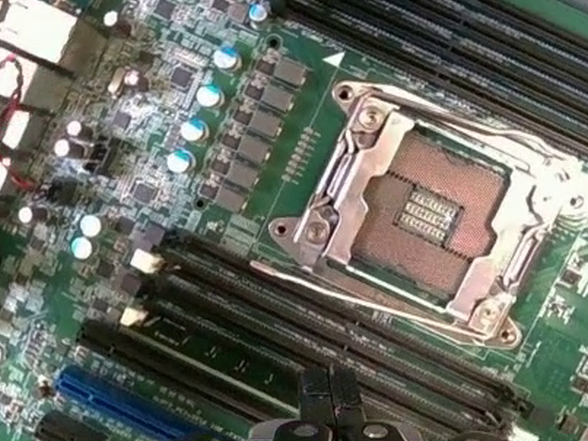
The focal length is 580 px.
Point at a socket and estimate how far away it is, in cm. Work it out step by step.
Position in the image: (425, 211)
Opposite edges: (321, 176), (536, 252)
Size in the image = √((536 - 321)² + (252 - 176)²) = 228 px
Actual size ≈ 8.2 cm
Distance = focal length × actual size / size in the image = 580 × 8.2 / 228 = 20.9 cm
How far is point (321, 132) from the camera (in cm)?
21.4
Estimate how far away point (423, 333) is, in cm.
21.5
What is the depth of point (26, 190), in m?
0.222
